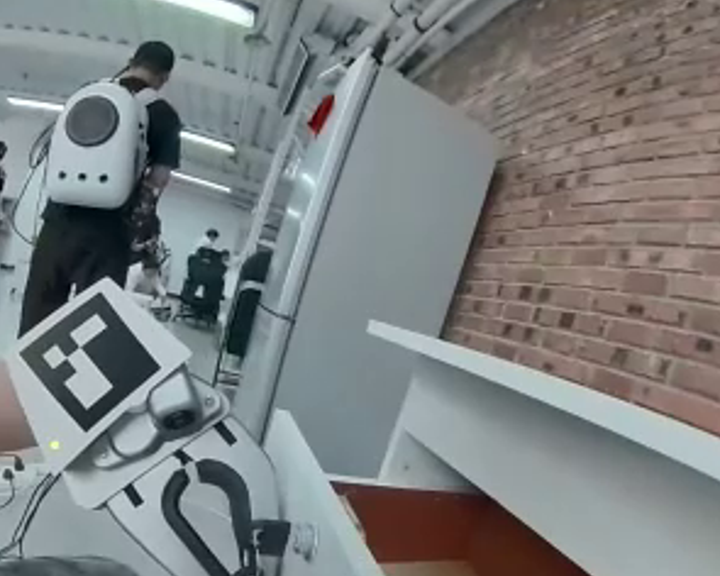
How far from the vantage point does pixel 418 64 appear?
273.6 centimetres

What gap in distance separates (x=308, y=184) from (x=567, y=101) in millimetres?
914

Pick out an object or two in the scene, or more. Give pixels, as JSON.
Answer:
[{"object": "open drawer", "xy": [455, 528]}]

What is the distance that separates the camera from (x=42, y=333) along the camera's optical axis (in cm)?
15.7

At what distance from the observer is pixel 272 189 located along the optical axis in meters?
2.507

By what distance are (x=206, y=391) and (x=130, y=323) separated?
0.057m

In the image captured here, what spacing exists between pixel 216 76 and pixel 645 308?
4841 millimetres

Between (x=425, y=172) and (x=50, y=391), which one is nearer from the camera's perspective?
(x=50, y=391)

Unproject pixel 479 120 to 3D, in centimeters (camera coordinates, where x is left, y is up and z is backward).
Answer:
(-52.8, 78.4, -169.0)

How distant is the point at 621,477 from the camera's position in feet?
0.541

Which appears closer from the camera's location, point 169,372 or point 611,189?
point 169,372

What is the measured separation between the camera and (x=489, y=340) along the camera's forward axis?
1.141 m

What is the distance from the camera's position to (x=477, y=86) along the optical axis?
1.829 m

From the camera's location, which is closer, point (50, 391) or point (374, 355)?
point (50, 391)

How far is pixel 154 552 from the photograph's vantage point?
0.149m

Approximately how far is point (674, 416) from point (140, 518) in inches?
32.86

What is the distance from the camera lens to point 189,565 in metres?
0.152

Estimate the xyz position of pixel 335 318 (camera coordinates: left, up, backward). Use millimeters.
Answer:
(75, -91, -1148)
